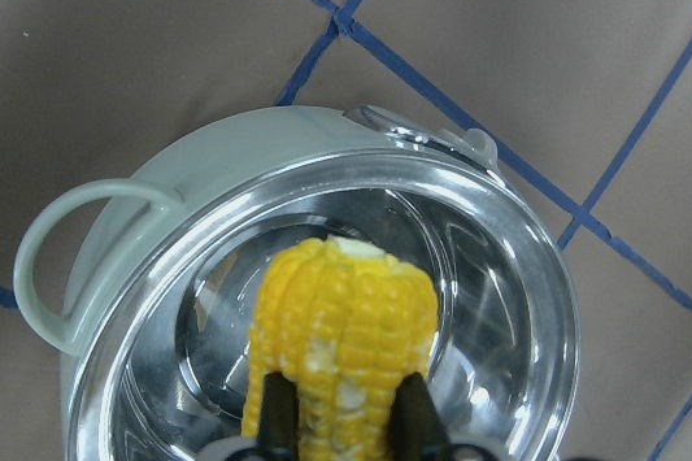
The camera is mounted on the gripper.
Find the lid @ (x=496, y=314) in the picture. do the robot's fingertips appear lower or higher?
The robot's fingertips are lower in the picture.

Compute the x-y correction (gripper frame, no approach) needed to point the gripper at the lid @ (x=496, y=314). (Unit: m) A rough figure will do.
Go 0.10 m to the right and 0.03 m down.

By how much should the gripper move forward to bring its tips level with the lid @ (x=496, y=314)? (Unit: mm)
That'd be 164 mm.

